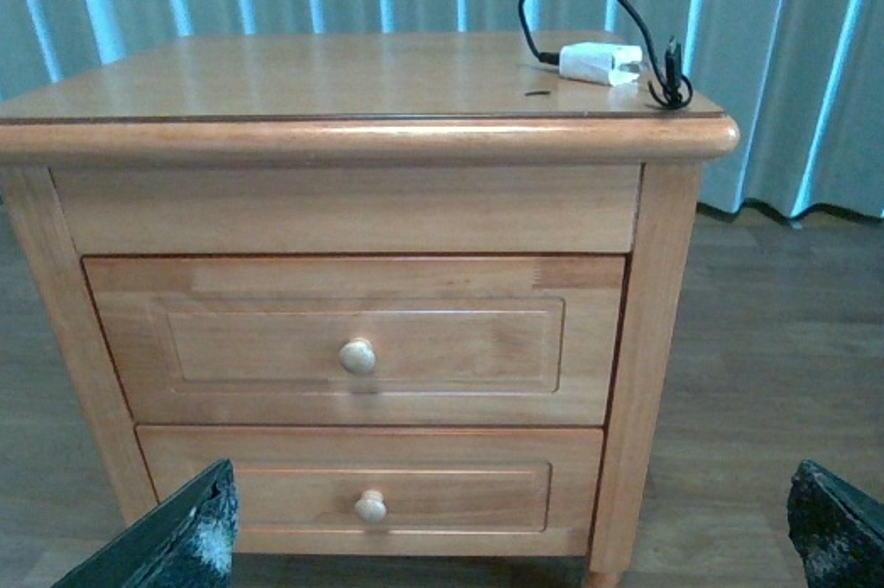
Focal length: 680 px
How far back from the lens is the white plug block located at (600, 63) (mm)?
About 471 millimeters.

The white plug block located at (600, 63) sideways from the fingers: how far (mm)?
Right by 99 millimeters.

